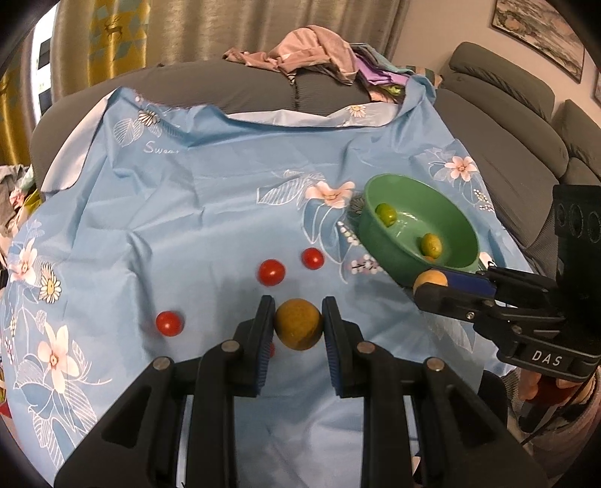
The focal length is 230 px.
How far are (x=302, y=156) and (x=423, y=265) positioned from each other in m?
0.353

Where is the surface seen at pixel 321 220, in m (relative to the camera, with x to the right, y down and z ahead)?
(0.028, -0.036, 0.329)

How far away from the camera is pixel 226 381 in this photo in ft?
0.204

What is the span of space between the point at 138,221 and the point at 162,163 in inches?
6.99

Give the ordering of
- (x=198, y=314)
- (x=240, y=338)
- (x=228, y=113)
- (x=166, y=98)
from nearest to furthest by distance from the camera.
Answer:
(x=240, y=338)
(x=198, y=314)
(x=166, y=98)
(x=228, y=113)

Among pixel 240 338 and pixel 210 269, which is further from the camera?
pixel 210 269

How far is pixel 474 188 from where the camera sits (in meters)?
0.554

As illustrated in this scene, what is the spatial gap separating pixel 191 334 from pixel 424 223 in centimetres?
41.9

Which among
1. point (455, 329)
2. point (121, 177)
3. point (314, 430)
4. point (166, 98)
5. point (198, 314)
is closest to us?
point (314, 430)

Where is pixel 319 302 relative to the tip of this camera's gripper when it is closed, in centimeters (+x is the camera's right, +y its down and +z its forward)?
(2.2, 3.3, 13.9)

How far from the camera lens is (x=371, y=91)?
642mm

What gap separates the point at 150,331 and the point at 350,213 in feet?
1.026

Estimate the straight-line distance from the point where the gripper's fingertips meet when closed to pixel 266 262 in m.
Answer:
0.144

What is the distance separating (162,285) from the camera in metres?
0.241

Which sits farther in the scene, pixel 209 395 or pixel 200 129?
pixel 200 129

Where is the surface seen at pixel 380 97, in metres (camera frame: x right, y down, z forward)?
(0.276, -0.520, 0.652)

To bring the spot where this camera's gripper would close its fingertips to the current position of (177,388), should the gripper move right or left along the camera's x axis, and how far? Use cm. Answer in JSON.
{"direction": "left", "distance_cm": 4.3}

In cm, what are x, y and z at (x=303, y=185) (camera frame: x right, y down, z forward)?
(0.3, -9.9, 36.8)

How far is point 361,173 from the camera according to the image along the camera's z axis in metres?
0.491

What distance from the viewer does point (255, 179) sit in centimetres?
39.9

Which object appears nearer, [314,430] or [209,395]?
[209,395]

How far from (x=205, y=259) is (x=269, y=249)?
0.086m

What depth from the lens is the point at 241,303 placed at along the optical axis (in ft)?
0.824

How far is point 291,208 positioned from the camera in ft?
1.169

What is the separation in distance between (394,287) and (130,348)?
1.001ft

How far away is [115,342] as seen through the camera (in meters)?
0.174

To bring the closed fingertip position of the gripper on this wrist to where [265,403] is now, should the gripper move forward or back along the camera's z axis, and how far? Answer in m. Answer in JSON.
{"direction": "forward", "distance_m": 0.048}
